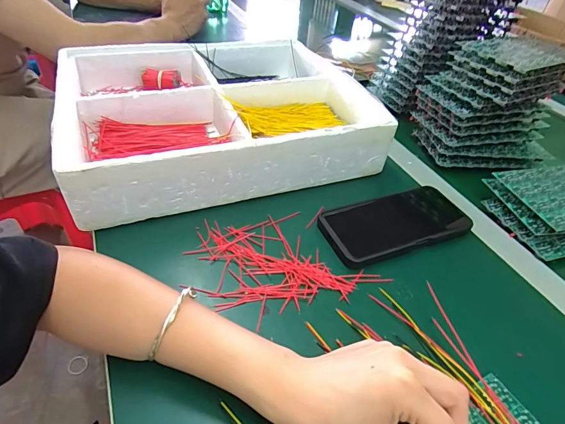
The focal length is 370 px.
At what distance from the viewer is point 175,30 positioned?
83.7 cm

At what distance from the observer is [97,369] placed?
1.018m

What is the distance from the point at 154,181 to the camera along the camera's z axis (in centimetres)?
36.9

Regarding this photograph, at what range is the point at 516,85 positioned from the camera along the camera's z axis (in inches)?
17.98

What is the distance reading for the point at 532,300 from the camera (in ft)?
1.187

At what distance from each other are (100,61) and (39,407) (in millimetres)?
888

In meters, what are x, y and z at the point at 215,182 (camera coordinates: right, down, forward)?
(-0.074, -0.032, 0.403)

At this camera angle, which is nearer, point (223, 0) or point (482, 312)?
point (482, 312)

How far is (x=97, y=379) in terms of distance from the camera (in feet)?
3.284

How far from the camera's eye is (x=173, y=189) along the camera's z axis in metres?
0.385

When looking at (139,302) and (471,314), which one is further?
(471,314)

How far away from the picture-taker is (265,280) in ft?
1.167

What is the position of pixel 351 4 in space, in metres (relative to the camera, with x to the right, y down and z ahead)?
(0.254, -0.766, 1.353)

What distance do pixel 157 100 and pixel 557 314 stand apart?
0.504 metres

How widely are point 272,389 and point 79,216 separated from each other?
0.260 m

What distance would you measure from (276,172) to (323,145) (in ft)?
0.207

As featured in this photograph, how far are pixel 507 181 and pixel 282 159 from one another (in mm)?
280

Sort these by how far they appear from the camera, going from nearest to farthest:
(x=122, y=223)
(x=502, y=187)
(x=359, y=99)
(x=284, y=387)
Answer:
1. (x=284, y=387)
2. (x=122, y=223)
3. (x=502, y=187)
4. (x=359, y=99)

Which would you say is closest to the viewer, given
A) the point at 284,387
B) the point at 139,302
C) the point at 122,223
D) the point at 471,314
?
the point at 284,387

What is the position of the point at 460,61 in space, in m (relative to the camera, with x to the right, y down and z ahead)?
(0.244, -0.207, 0.502)

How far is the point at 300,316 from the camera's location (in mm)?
325

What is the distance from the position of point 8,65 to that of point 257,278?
0.733 meters

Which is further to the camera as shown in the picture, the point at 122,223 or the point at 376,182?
the point at 376,182
